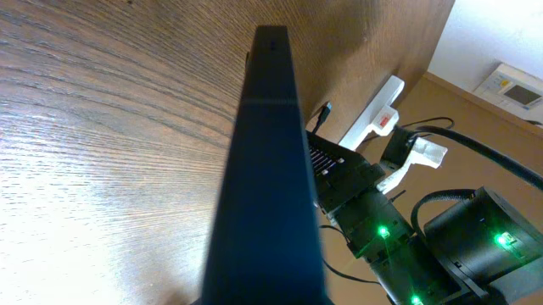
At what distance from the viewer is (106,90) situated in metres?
0.119

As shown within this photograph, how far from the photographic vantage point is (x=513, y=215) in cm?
19.4

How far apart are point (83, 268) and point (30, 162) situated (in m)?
0.104

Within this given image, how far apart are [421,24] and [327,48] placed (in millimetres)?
302

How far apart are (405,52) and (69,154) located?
527 millimetres

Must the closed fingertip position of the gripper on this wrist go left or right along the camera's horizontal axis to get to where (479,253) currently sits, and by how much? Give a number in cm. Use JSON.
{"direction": "right", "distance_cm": 15.5}

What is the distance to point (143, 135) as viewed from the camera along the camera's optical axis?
151 mm

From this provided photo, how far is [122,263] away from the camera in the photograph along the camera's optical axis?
21.4cm

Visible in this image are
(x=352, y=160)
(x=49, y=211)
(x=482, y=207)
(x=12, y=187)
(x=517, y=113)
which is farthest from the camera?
(x=517, y=113)

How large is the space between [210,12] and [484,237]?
0.236 m

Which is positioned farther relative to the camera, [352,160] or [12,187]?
[352,160]

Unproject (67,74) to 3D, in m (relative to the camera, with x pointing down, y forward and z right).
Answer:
(-0.030, 0.103, -0.078)

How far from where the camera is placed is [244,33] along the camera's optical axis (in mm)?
161

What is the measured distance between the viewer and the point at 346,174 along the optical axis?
10.60 inches

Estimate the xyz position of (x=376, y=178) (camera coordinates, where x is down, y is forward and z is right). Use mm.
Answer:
(23, 255, 96)

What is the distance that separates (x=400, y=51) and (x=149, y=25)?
446 mm

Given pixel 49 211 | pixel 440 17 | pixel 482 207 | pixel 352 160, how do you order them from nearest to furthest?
pixel 49 211
pixel 482 207
pixel 352 160
pixel 440 17

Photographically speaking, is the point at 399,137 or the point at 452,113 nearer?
the point at 399,137

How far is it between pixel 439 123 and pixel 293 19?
0.829 metres

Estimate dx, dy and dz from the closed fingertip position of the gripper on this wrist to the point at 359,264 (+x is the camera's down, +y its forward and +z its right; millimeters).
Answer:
(275, 663, 242)

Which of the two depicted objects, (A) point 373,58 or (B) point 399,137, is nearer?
(B) point 399,137

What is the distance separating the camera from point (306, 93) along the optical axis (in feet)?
0.914

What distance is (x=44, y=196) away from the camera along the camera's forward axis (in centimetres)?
12.8

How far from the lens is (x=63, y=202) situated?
13.8cm

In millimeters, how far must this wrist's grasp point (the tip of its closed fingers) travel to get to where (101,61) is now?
99

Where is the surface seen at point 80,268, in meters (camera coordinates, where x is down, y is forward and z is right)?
(0.077, 0.180, -0.127)

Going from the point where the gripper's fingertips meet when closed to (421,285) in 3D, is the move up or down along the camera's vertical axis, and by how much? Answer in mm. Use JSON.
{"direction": "down", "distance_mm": 76}
